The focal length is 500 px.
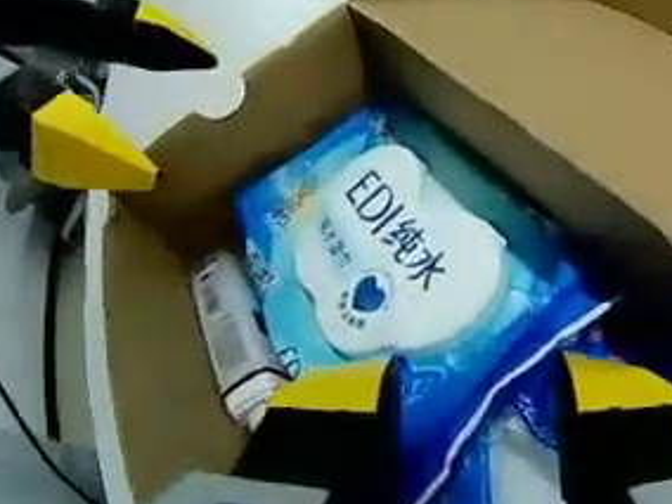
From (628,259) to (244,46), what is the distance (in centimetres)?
45.8

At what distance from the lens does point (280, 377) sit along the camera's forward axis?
20.2cm

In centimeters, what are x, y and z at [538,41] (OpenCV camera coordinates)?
(7.9, -8.4, 17.4)

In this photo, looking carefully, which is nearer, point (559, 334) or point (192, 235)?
point (559, 334)

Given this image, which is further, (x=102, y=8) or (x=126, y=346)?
(x=102, y=8)

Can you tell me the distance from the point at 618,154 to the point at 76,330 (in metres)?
2.09

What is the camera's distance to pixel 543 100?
134 mm

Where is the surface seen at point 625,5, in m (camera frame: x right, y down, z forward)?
(0.156, -0.133, 0.214)

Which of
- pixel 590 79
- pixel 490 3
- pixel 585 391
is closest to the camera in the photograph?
pixel 585 391

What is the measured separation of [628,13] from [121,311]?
29.0cm

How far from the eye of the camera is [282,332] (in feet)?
0.68

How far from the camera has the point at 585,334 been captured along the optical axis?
125mm

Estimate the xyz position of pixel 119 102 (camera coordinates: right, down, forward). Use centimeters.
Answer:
(-28.8, -17.0, 58.2)

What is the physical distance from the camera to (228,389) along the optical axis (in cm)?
20.6

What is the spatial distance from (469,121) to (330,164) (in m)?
0.10

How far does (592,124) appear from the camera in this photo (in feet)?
0.40

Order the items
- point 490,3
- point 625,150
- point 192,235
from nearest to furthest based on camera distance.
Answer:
point 625,150
point 490,3
point 192,235

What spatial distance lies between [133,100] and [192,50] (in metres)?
0.40

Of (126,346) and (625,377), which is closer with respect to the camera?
(625,377)

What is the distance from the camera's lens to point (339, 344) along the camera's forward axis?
18.4cm

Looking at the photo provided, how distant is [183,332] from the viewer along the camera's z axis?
0.725ft

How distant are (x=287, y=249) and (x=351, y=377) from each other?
12.8 centimetres

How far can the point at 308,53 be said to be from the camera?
8.78 inches
